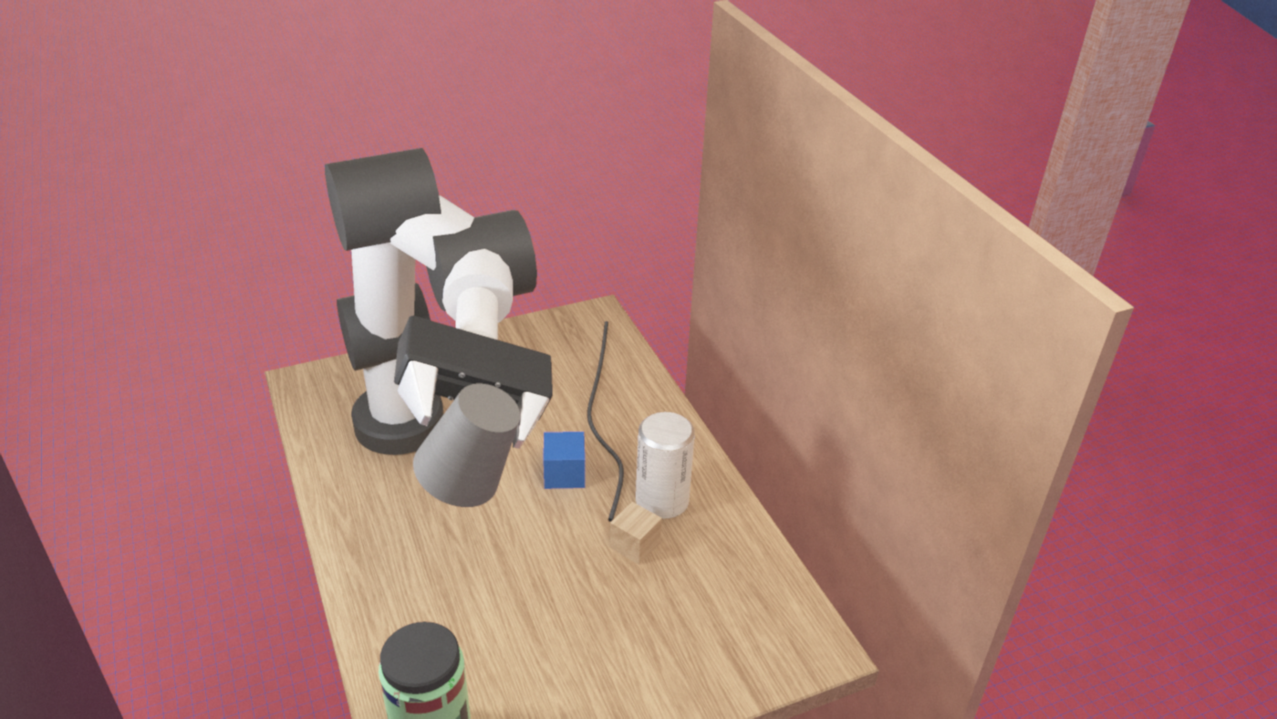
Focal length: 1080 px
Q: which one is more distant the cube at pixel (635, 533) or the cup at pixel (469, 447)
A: The cube is further away.
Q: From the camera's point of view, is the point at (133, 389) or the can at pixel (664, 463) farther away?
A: The point at (133, 389) is farther.
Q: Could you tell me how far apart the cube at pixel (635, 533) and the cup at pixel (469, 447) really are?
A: 1.3 feet or so.
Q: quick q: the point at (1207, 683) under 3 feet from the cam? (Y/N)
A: N
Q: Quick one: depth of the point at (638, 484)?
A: It's roughly 4.3 feet from the lens.
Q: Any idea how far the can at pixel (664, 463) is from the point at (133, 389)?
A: Straight line: 6.0 feet.
